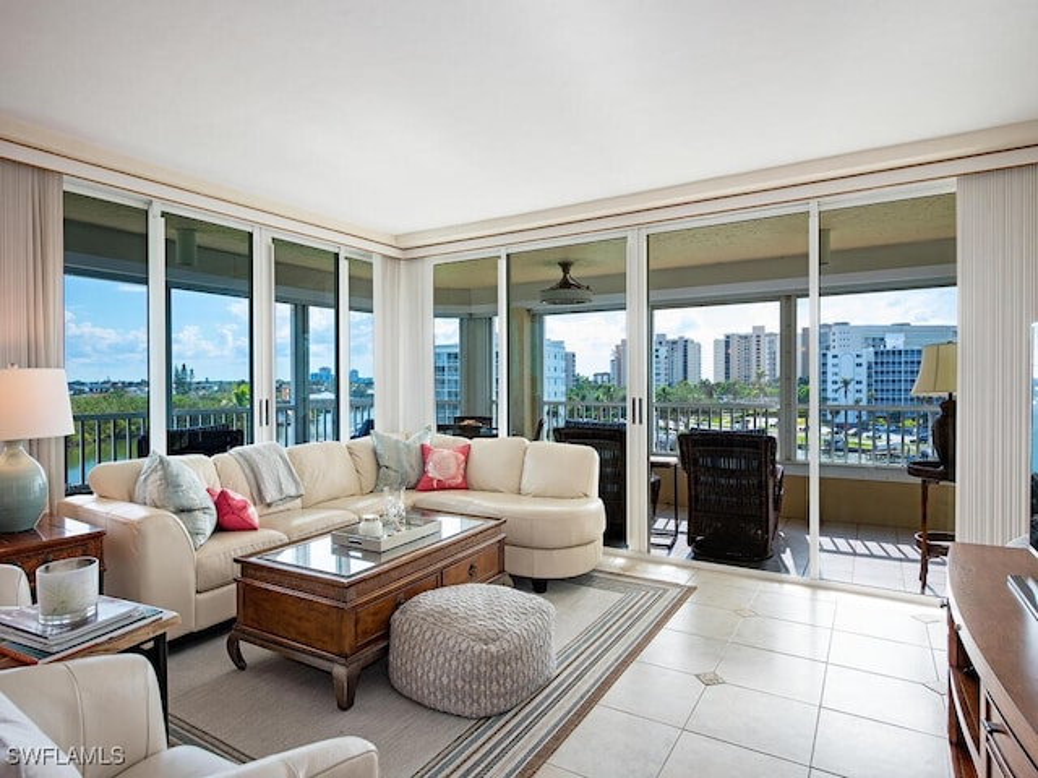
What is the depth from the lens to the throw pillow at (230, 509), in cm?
350.6
